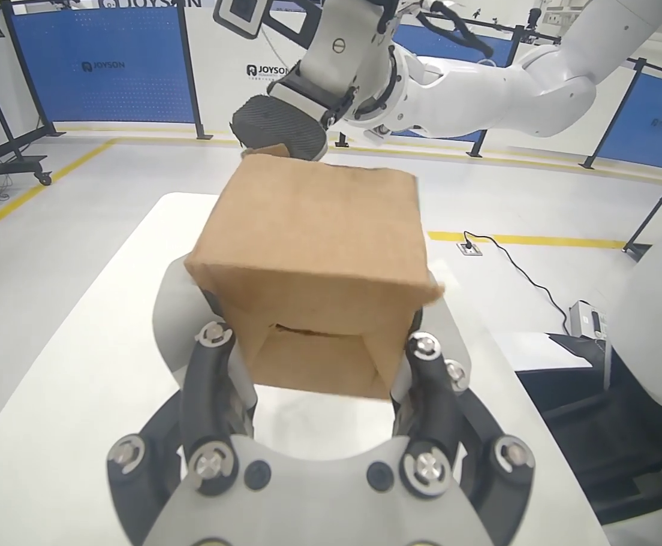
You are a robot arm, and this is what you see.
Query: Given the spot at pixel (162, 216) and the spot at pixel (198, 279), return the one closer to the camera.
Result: the spot at pixel (198, 279)
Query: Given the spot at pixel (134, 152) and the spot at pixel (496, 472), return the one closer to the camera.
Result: the spot at pixel (496, 472)
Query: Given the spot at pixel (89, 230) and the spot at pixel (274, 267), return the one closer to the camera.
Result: the spot at pixel (274, 267)
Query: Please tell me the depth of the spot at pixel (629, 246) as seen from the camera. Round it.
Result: 191 cm
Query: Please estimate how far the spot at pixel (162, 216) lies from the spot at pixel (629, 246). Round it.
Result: 277 cm
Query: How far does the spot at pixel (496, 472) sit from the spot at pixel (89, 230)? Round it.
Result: 200 cm
